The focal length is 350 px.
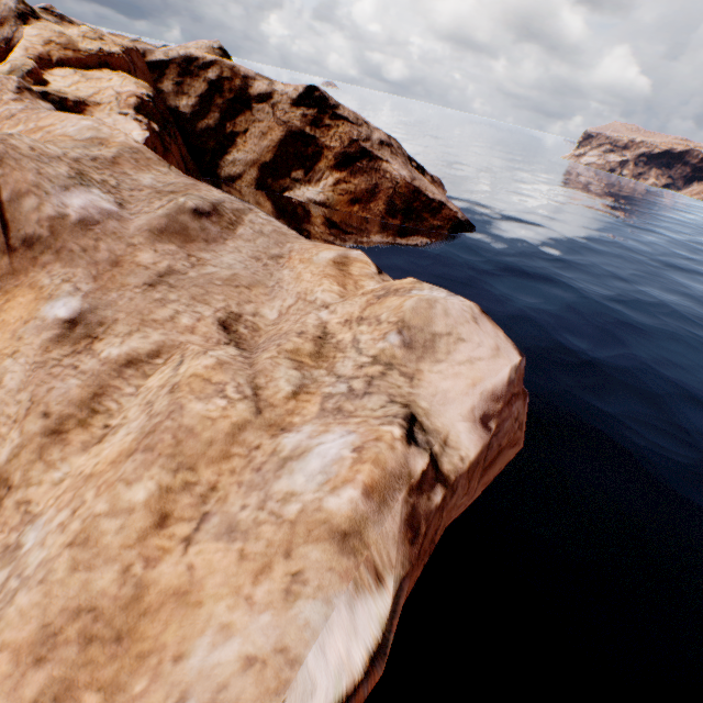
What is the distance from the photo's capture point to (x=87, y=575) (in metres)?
4.24

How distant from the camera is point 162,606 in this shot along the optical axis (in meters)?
3.94

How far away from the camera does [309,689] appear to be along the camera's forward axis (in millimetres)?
3178

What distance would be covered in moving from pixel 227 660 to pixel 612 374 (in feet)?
83.3

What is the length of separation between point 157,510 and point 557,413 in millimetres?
18525

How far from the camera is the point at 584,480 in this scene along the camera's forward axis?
48.6 ft

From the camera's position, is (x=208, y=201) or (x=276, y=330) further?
(x=208, y=201)

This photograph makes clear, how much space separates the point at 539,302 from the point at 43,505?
101 ft

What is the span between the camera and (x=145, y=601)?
4.01m

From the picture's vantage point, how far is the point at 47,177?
851 centimetres

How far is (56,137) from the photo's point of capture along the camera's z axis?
11.0m

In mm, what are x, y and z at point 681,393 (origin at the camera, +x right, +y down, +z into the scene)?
(20234, 2592, 21547)

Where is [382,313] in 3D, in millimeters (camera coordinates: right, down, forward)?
(683, -827, 7672)

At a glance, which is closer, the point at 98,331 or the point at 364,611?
the point at 364,611

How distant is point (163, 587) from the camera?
409cm

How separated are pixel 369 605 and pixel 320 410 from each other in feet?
9.23

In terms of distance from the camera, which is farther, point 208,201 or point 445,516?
point 208,201

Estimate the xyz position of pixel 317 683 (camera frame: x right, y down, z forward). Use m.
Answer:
(-0.30, 3.02, 3.20)

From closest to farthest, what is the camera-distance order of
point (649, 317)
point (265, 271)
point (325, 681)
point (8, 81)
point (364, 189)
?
point (325, 681) → point (265, 271) → point (8, 81) → point (649, 317) → point (364, 189)

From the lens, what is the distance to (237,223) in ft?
33.8

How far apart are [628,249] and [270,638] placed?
196ft

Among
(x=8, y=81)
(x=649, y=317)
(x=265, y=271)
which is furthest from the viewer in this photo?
(x=649, y=317)

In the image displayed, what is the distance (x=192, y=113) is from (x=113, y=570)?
42374mm
